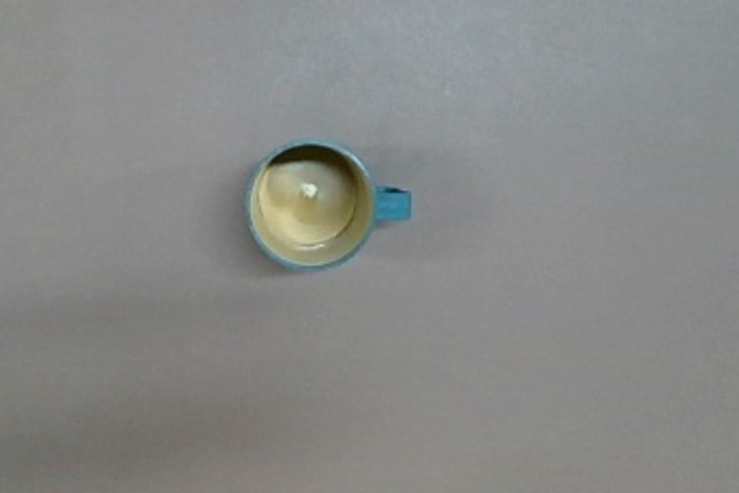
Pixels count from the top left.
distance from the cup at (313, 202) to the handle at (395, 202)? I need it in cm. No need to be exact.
Approximately 6 cm
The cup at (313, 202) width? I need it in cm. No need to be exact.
Approximately 9 cm
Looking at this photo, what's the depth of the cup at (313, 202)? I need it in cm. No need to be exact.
Approximately 61 cm
